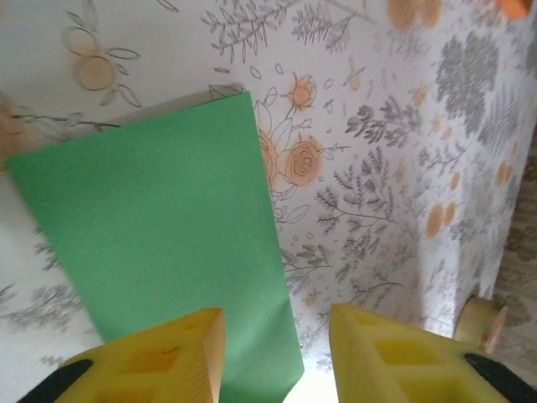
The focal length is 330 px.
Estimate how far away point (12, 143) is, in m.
0.10
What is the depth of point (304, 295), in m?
0.22
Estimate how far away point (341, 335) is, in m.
0.08
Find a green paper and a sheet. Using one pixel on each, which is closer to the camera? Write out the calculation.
Green paper: pixel (152, 210), depth ~ 13.7 cm
Sheet: pixel (409, 92), depth ~ 25.5 cm
Comparison: 13.7 < 25.5
Closer to the camera: green paper
